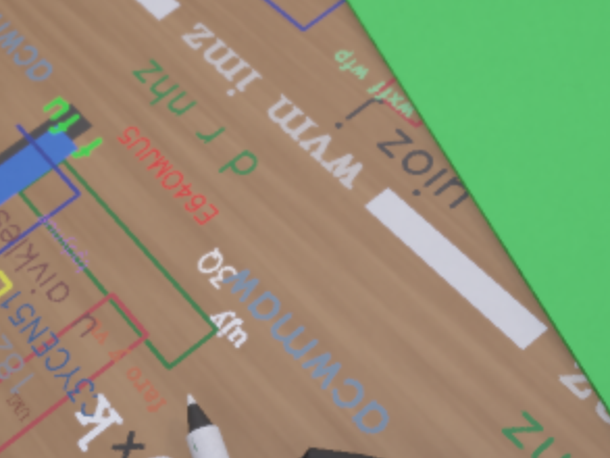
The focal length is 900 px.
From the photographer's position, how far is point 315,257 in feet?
0.821

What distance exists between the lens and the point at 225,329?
0.789ft

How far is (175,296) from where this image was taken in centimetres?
24.6

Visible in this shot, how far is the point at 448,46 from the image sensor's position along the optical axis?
0.923 feet

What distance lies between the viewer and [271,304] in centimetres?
24.4

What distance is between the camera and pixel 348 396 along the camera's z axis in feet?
0.753

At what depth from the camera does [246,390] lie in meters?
0.232
